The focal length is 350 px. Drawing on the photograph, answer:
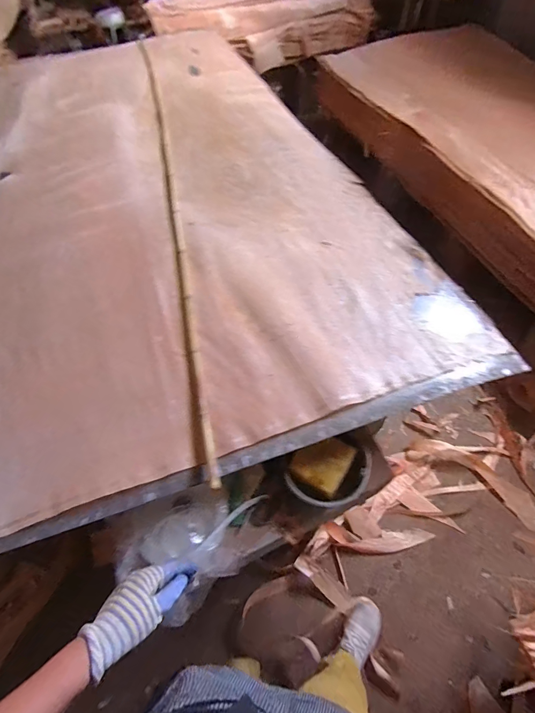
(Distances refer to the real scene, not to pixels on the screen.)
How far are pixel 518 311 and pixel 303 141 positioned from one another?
1248 millimetres

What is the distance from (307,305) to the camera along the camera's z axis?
794 mm

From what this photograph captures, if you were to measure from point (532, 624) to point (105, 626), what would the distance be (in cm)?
78.9

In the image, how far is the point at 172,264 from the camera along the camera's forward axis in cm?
90.6

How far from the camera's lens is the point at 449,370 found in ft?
2.293

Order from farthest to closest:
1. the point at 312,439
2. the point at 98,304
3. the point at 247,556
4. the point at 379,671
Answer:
the point at 379,671
the point at 98,304
the point at 247,556
the point at 312,439

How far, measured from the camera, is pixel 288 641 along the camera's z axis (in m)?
1.115

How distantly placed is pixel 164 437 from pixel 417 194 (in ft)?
6.364

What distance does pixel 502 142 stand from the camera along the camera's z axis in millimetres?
1718

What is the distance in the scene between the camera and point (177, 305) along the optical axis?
84.1 cm

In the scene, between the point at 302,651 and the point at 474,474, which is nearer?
the point at 302,651

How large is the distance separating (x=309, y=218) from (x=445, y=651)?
4.585 ft

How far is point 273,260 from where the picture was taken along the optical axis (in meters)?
0.902

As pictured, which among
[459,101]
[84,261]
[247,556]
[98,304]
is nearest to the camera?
[247,556]

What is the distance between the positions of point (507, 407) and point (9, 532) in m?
1.824

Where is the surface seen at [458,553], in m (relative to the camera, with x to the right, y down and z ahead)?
(0.664, 0.687, 1.209)

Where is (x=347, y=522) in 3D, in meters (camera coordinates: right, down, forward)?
(0.289, 0.603, 1.260)

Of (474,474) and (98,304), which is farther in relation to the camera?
(474,474)

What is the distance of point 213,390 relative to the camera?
686 millimetres

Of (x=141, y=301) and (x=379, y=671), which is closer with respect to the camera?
(x=141, y=301)

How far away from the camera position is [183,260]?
919 millimetres

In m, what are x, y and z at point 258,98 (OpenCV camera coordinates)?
(-0.039, -1.071, 1.442)

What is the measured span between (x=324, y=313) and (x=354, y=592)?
3.262 ft
